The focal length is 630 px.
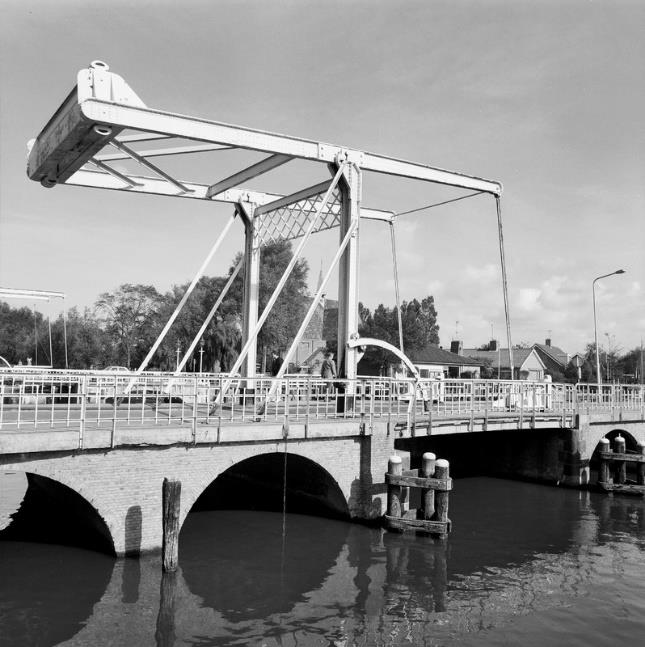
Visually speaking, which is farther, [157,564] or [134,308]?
[134,308]

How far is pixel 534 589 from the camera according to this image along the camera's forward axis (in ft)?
35.0

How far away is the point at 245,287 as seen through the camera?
57.0ft

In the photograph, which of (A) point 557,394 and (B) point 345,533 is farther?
(A) point 557,394

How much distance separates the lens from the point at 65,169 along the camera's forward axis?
11500 millimetres

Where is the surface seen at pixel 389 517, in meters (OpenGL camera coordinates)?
(1.41, -4.09, -13.30)

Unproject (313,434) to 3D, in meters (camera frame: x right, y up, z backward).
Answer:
(-0.18, -2.22, -12.62)

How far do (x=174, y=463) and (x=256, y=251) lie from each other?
8087 millimetres

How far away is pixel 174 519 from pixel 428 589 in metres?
4.31

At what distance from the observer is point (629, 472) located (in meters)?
23.3

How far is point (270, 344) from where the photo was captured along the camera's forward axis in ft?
136

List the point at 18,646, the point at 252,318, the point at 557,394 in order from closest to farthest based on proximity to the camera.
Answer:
the point at 18,646 < the point at 252,318 < the point at 557,394

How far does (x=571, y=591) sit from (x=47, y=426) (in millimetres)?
9333

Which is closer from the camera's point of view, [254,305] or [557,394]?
[254,305]

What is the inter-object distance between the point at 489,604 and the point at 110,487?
6.25 m

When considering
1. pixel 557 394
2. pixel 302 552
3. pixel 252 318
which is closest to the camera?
pixel 302 552

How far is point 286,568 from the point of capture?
11.1 meters

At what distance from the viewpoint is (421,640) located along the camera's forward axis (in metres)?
8.52

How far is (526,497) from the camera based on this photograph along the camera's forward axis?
18.7m

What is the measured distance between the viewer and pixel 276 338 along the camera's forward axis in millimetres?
41062

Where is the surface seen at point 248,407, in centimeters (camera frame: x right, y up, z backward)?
(-177, -201, -1505)

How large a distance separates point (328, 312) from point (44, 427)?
172ft

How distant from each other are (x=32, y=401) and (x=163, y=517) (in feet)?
40.3
